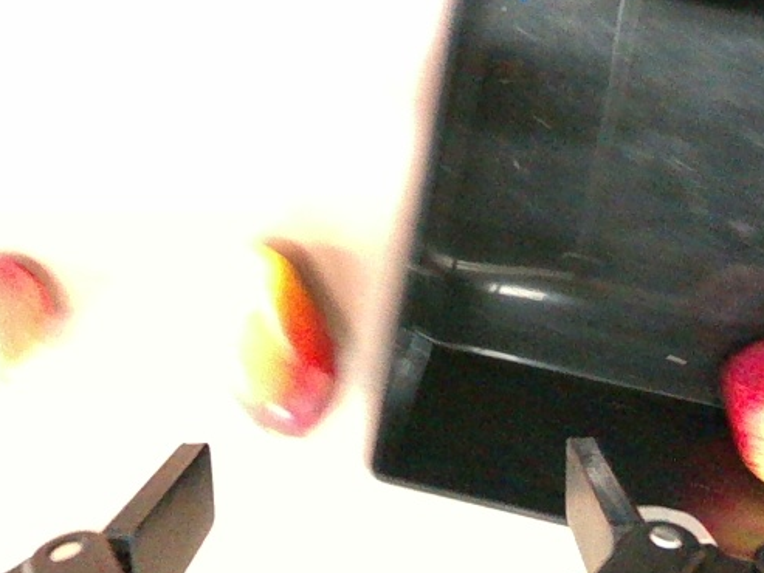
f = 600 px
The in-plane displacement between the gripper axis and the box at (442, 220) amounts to 0.016 meters right and 0.051 meters up.
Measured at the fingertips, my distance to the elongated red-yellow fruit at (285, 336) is 0.178 meters.
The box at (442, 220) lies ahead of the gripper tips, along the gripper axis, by 0.171 meters.
